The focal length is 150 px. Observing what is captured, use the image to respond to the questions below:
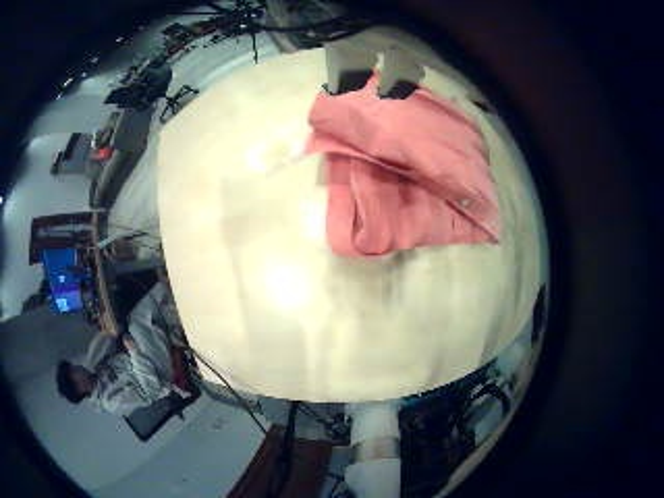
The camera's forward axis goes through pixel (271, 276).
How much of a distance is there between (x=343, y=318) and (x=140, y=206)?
8.591 feet

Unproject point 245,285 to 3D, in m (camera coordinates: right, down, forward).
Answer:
(-0.043, 0.015, 0.258)

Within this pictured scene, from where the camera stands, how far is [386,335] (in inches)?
7.26

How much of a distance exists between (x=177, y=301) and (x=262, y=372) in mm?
261

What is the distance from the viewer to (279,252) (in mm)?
226

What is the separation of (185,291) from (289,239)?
262mm

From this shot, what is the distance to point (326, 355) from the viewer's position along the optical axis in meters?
0.225

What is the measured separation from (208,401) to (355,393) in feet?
6.739

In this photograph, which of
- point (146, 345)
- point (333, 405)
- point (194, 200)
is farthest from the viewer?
point (146, 345)

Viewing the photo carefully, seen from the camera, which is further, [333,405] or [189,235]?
[333,405]

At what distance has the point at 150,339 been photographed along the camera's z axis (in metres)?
0.771

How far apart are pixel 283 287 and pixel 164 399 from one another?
1297 mm

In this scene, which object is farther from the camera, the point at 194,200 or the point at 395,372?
the point at 194,200

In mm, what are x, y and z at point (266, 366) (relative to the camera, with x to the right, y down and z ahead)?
(-9, 175, 275)

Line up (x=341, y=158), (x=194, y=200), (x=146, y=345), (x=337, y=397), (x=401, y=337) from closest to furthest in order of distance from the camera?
(x=341, y=158), (x=401, y=337), (x=337, y=397), (x=194, y=200), (x=146, y=345)

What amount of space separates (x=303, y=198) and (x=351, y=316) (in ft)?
0.587

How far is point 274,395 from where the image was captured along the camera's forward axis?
0.934ft

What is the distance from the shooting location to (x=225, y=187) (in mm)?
242

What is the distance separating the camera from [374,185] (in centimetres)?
12.6

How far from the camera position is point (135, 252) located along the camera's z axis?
1792 mm

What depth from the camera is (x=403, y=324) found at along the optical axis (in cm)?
17.3

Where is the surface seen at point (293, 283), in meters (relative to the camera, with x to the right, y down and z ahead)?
(0.033, 0.010, 0.226)

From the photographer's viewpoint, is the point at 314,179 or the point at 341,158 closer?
the point at 341,158
